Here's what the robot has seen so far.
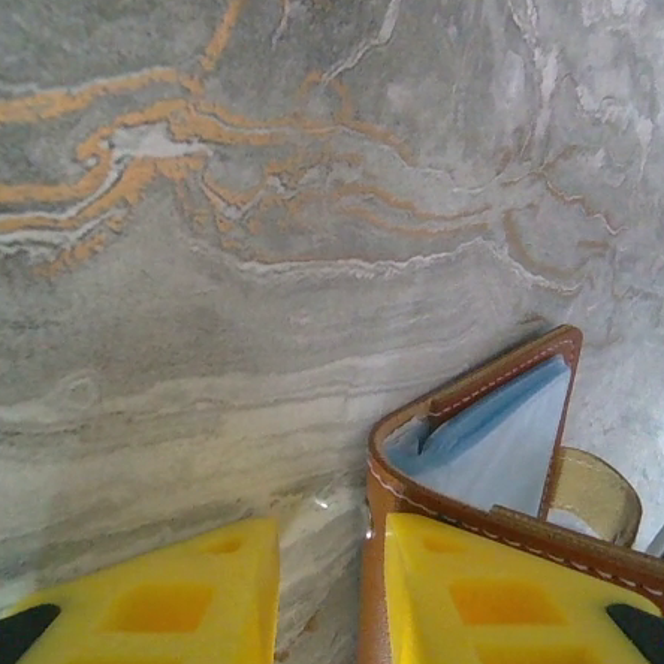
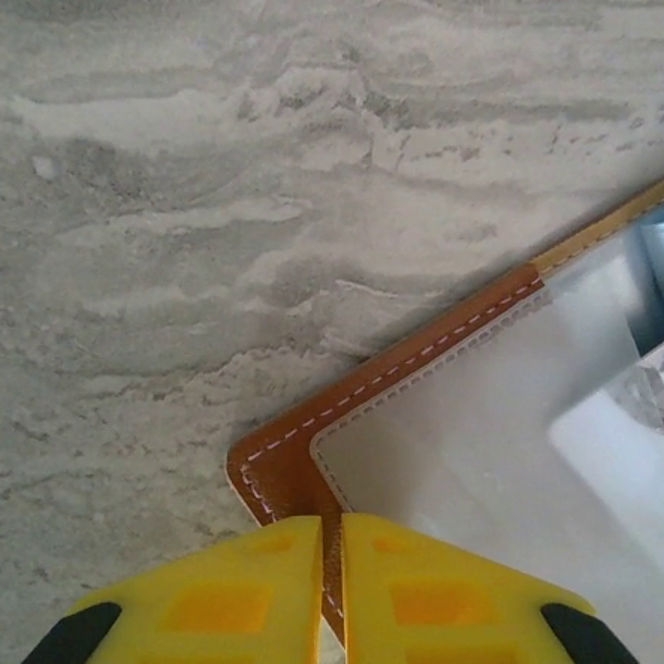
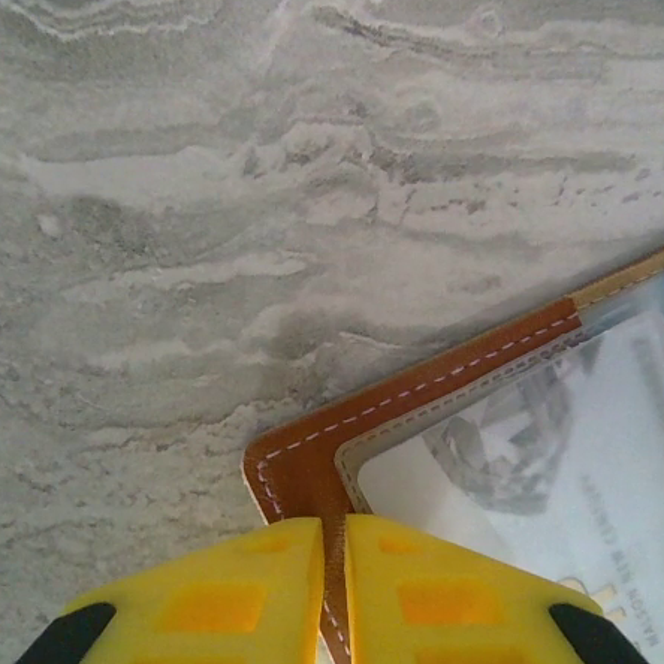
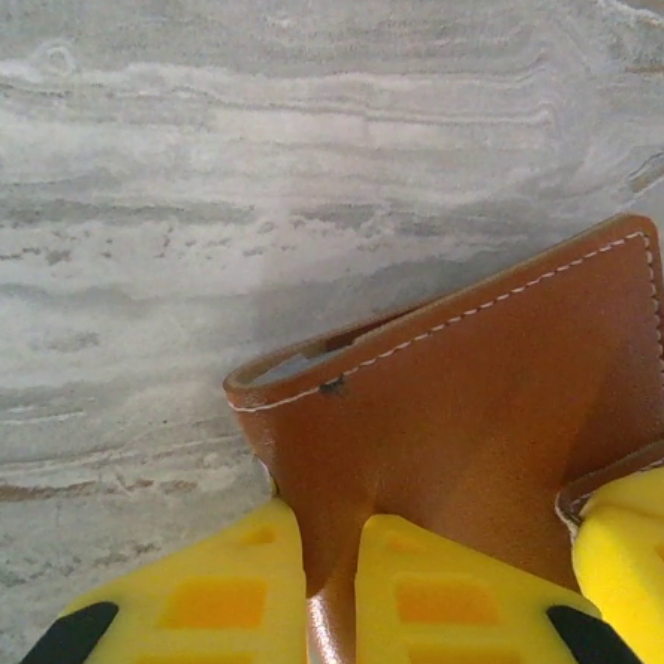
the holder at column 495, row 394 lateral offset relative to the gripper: right 2.5 cm
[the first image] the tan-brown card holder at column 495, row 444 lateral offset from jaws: right 3.5 cm
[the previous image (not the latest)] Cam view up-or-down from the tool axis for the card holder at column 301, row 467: up
